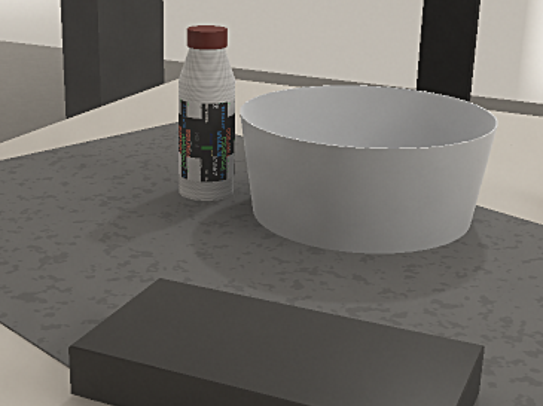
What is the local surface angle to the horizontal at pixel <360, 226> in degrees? 81
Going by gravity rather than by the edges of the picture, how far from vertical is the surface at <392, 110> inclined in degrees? 8
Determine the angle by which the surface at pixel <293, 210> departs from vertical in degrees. 9
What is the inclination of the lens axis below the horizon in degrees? 20
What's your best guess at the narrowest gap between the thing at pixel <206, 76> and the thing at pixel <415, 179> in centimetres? 1.1
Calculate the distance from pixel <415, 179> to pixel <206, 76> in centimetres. 18.0
